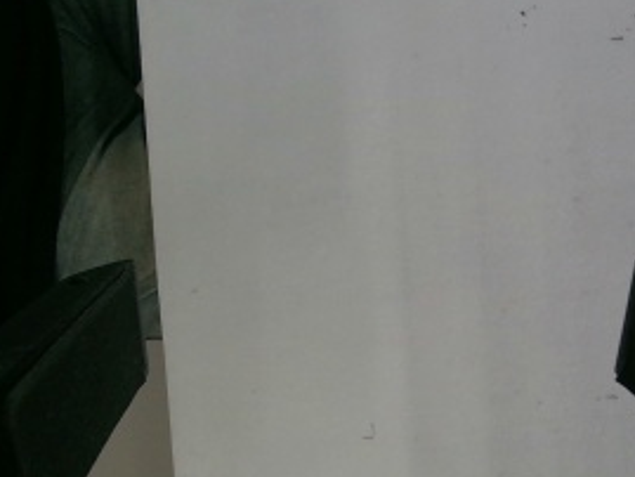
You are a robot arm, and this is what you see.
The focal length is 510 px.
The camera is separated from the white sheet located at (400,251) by 0.235 m.
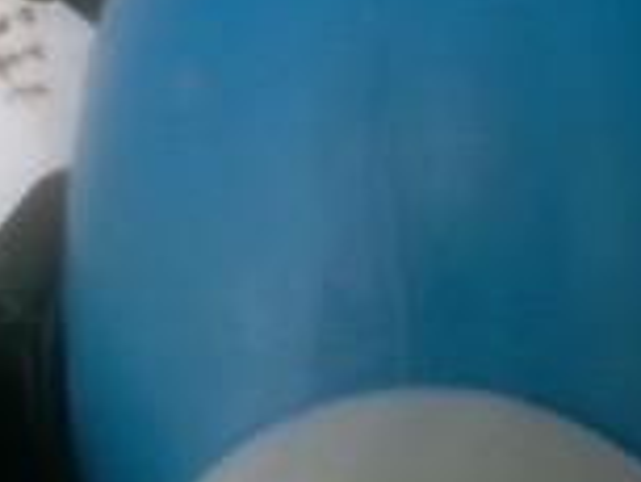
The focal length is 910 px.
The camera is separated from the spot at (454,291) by 0.066 m.
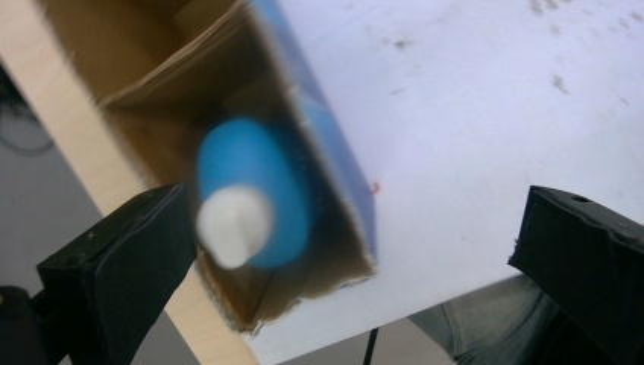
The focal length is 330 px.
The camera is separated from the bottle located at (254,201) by 0.153 m.
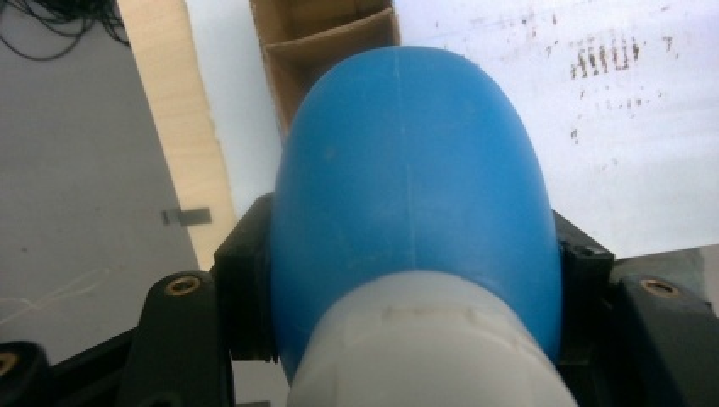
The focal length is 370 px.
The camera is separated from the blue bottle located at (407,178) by 0.071 m.
